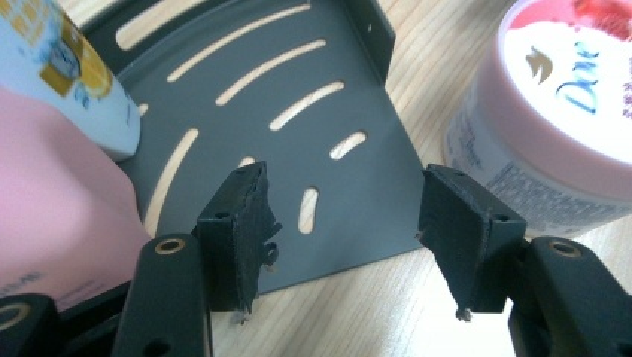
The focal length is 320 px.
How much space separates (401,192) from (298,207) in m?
0.054

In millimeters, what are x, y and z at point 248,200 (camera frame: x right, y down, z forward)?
(-17, 6, 83)

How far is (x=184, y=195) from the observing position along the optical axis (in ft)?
0.563

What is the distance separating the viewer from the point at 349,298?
0.484 ft

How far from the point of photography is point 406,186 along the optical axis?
0.561 ft

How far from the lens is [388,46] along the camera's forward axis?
0.181m

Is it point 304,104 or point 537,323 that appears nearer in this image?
point 537,323

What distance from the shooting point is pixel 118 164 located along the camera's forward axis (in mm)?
182

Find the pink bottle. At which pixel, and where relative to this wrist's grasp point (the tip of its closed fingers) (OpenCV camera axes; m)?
(60,201), offset (-0.085, 0.000, -0.019)

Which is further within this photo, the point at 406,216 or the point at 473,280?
the point at 406,216

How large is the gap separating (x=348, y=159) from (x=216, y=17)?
15.0 cm

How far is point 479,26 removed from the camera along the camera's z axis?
0.230 metres

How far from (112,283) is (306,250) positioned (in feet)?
0.263

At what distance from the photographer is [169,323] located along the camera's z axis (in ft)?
0.166

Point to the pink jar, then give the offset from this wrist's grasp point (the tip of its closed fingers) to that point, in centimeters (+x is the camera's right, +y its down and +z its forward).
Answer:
[550,95], offset (7.3, -3.6, 0.1)

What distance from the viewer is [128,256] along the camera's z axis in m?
0.119

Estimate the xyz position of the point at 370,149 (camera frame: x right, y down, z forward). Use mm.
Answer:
(31, -16, 182)

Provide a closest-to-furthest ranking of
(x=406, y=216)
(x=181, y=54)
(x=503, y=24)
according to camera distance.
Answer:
(x=503, y=24) < (x=406, y=216) < (x=181, y=54)

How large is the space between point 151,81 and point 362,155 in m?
0.145
